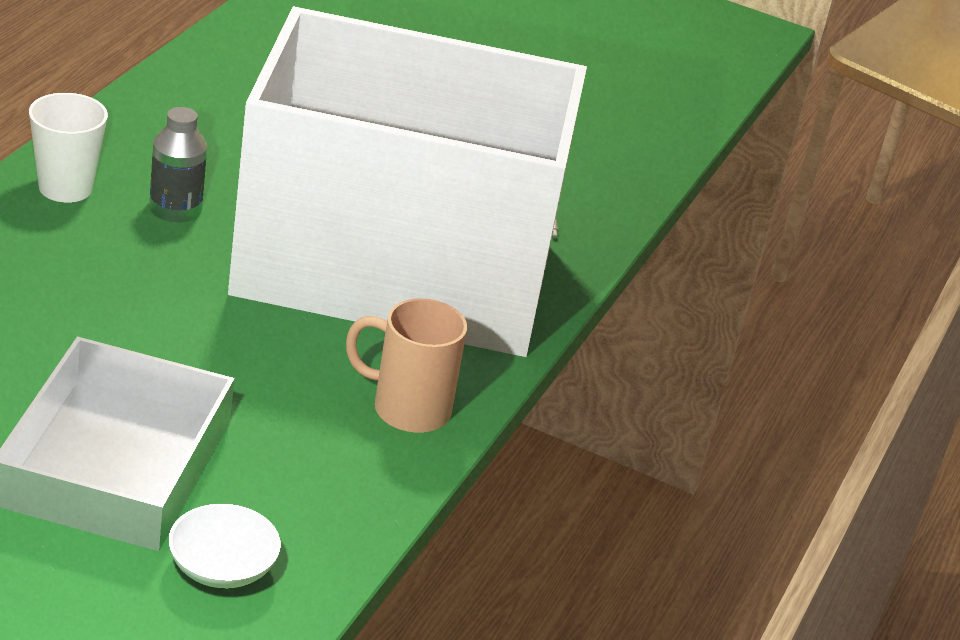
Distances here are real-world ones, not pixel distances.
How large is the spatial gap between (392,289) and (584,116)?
51.1cm

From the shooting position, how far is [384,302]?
198.4 cm

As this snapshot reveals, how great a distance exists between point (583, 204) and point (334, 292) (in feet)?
1.22

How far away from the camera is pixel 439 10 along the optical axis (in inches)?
100.36

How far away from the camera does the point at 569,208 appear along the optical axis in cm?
222.6

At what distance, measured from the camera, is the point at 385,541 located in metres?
1.75

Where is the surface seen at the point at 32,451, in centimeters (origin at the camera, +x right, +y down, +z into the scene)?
(-39.0, 11.5, 177.6)

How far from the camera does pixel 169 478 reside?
1.77 m

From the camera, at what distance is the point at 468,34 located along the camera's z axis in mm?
2510

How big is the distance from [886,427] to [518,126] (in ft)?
1.81

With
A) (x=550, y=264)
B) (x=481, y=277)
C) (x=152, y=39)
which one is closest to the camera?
(x=481, y=277)

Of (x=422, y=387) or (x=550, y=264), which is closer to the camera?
(x=422, y=387)

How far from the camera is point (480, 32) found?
99.17 inches

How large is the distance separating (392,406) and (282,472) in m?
0.13

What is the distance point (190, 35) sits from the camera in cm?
240.6

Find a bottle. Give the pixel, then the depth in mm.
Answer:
(178,168), 2054 mm

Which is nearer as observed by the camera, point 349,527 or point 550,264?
point 349,527

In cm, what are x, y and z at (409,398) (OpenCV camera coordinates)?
(-6.4, 7.2, 185.7)

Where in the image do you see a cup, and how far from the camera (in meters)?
(67, 144), 2.039 meters
